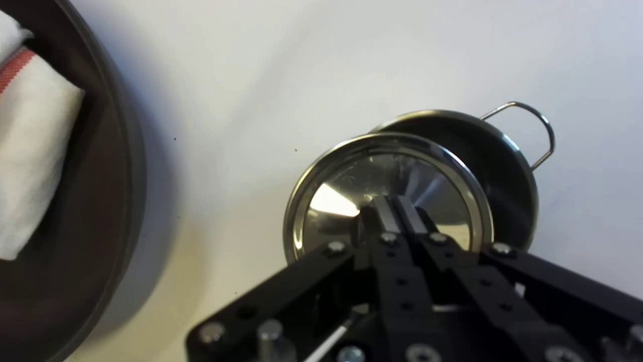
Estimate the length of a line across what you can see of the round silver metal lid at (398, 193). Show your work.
Real size: about 9.3 cm
Edges: (289, 200), (481, 188)
Apparent size = sqrt((481 - 289)^2 + (200 - 188)^2) = 192 px
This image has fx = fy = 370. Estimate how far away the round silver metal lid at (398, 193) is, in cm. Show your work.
Depth = focal length * real size / apparent size = 370 * 9.3 / 192 = 17.9 cm
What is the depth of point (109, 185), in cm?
28.6
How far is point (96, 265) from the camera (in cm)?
29.9
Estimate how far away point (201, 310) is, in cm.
28.8
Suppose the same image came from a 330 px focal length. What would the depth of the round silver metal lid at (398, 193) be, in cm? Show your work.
Depth = focal length * real size / apparent size = 330 * 9.3 / 192 = 16.0 cm
